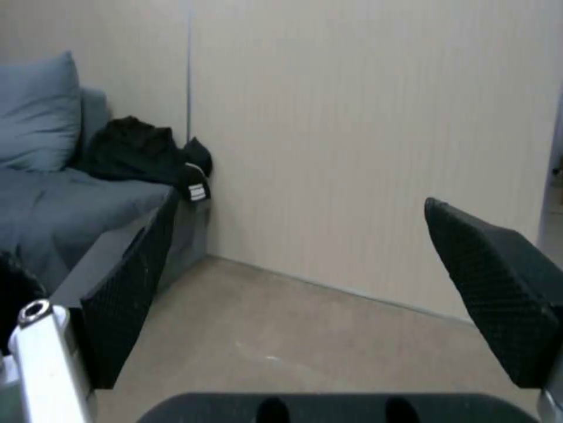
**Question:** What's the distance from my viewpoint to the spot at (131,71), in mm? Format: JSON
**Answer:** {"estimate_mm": 1340}

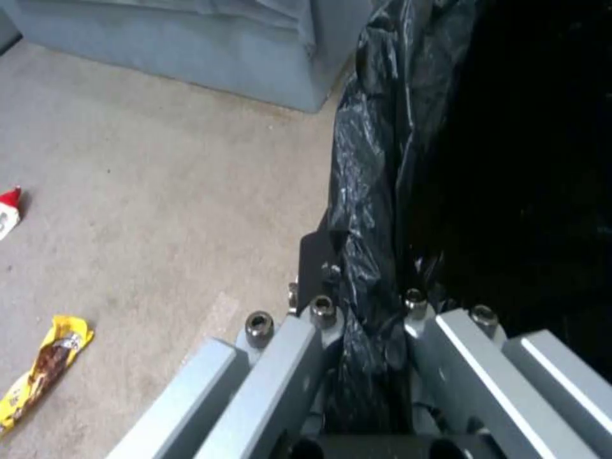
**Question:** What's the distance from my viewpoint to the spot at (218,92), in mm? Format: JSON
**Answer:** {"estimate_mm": 842}

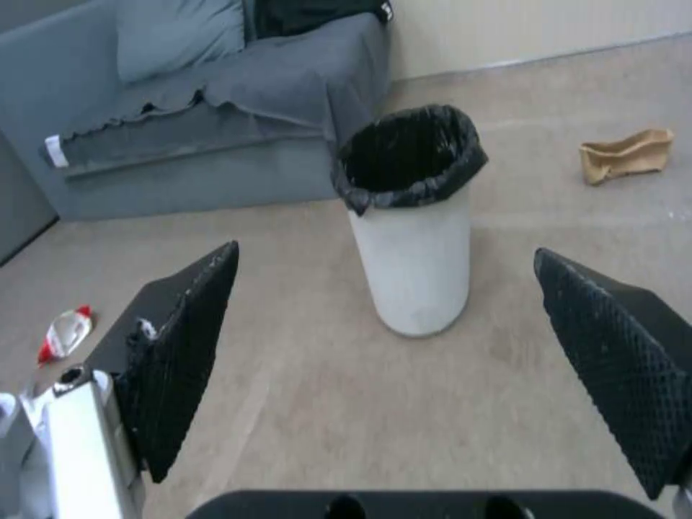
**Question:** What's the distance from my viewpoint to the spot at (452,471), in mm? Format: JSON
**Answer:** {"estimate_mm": 517}

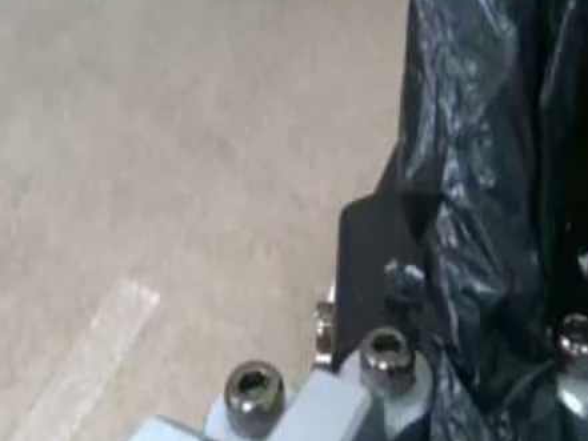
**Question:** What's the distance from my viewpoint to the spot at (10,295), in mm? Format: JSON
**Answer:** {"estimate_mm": 606}

